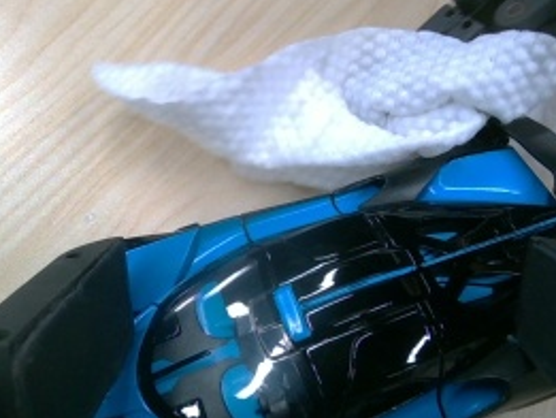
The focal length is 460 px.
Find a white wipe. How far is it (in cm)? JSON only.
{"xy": [367, 99], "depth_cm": 12.5}
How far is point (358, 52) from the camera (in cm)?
12.9
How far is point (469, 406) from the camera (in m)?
0.090
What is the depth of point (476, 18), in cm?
12.9
